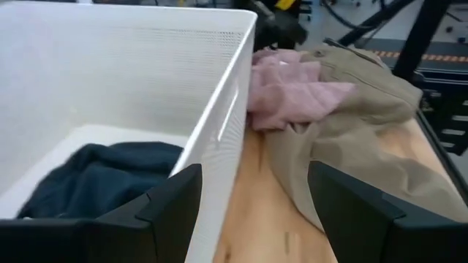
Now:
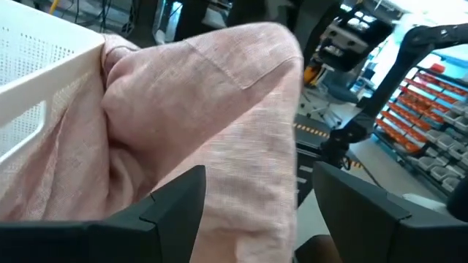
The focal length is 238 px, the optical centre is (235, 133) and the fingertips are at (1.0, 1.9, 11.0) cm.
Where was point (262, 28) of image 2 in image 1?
out of view
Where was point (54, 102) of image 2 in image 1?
[241, 81]
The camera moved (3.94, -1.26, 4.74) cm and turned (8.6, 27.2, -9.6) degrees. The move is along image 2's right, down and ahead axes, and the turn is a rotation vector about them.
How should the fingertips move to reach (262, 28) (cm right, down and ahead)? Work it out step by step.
Same point in image 1: out of view, so can't triangulate
Depth ~ 15.2 cm
Right of the camera = (x - centre x) * depth / focal length = (262 - 235) * 15.2 / 238 = 1.7 cm
Down from the camera = (y - centre y) * depth / focal length = (28 - 133) * 15.2 / 238 = -6.7 cm
From the fingertips = (right, down, depth) - fingertips = (1.7, -6.7, 15.2) - (1.0, 1.9, 11.0) = (0.7, -8.6, 4.2) cm
Would the fingertips close on that exact spot? no
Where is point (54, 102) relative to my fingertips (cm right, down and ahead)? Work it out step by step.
Same point in image 1: (241, 81)
Lens distortion: small
Corrected for the turn = (241, 81) rotated by (-8.6, -27.2, 9.6) degrees = (129, 106)
Disparity in x = 129 - 54 = 75 px
Pixels from centre = 129 - 235 = -106 px
Depth = (focal length * move right - pixels from centre * move ahead) / disparity = (238 * 3.94 - (-106) * 4.74) / 75 = (937.72 - (-502.44)) / 75 = 1440.16 / 75 = 19.2 cm
Right of the camera ~ -14.9 cm
Down from the camera ~ -2.6 cm
From the fingertips = (right, down, depth) - fingertips = (-14.9, -2.6, 19.2) - (1.0, 1.9, 11.0) = (-15.9, -4.5, 8.2) cm
Would the fingertips close on that exact spot? no
